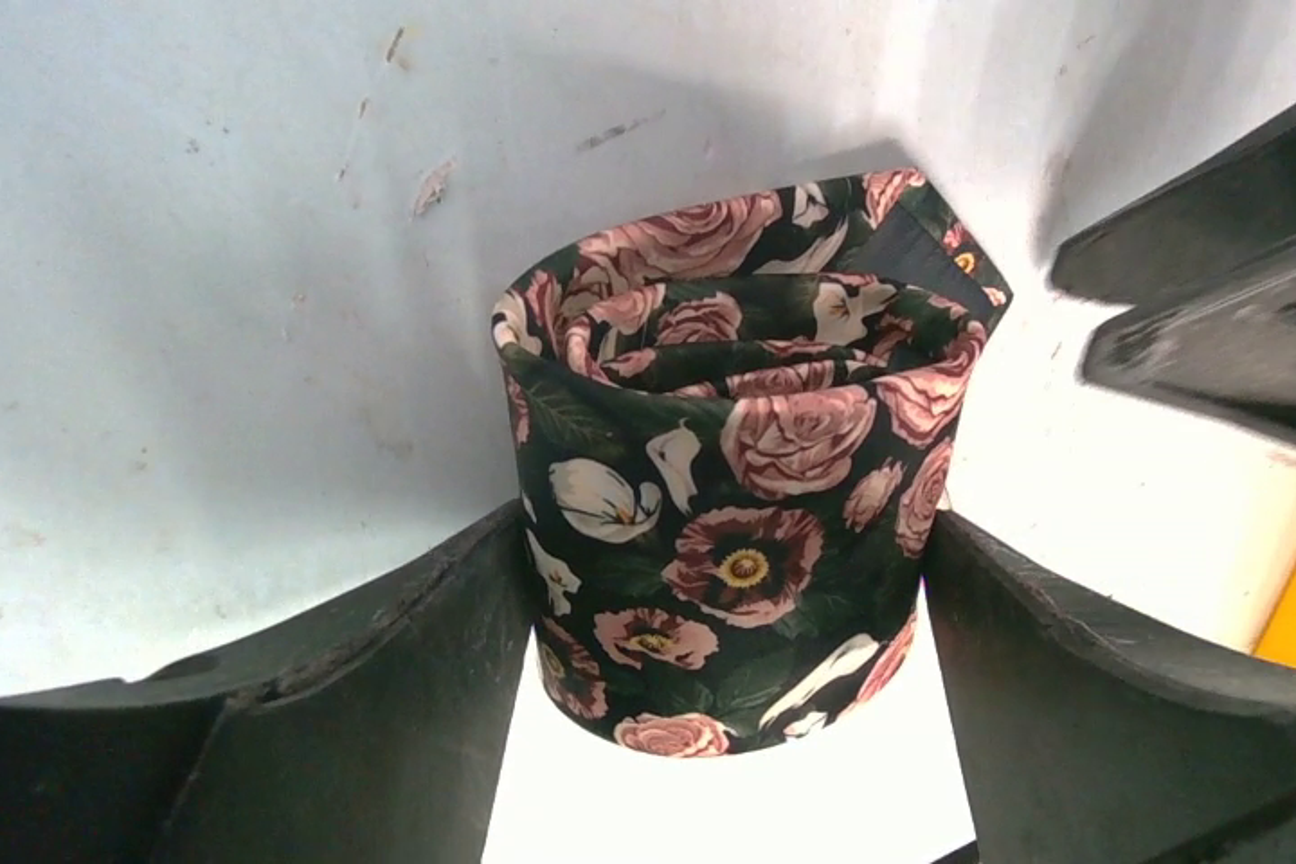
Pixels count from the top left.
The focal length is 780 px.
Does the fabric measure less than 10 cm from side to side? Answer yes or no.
Yes.

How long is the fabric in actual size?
9.6 cm.

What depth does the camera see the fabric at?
13.4 cm.

